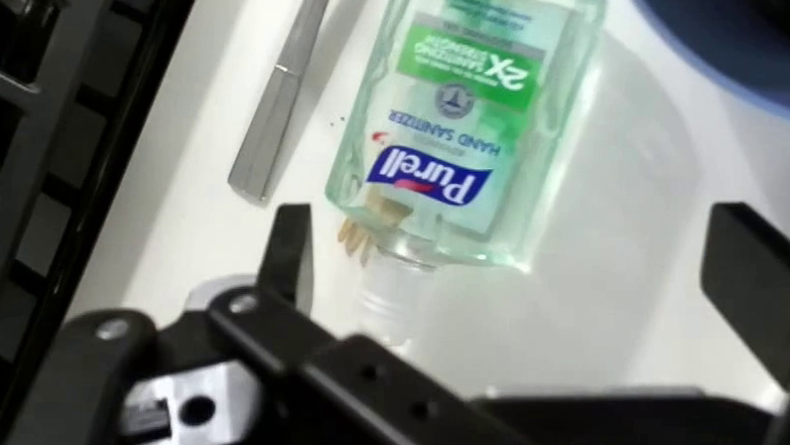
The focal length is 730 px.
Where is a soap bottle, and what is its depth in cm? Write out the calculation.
Position in the image: (489, 32)
Endpoints: (361, 81), (557, 144)
Apparent size = sqrt((557 - 361)^2 + (144 - 81)^2) = 206 px
True size ≈ 7.2 cm
Distance from the camera = focal length * true size / apparent size = 730 * 7.2 / 206 = 25.5 cm
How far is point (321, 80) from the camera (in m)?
0.306
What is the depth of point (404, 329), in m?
0.290
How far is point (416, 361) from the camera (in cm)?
28.8
